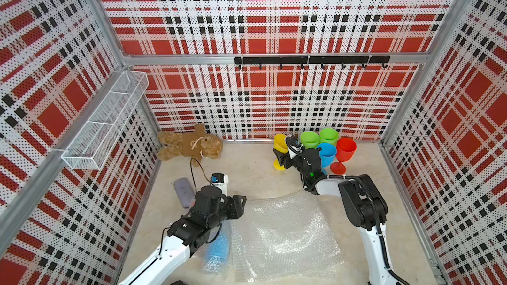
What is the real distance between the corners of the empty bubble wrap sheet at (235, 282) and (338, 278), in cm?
35.6
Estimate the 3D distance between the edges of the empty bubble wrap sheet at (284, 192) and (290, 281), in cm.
34.5
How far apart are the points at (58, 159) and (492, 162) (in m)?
1.206
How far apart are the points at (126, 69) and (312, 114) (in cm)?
82.7
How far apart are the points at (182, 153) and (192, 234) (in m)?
0.657
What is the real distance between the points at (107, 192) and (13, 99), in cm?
40.1
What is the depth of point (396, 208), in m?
0.986
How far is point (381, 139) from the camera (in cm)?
125.7
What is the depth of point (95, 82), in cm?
79.1
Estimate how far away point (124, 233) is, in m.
0.945
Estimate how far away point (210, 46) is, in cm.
89.0
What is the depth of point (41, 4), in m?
0.601
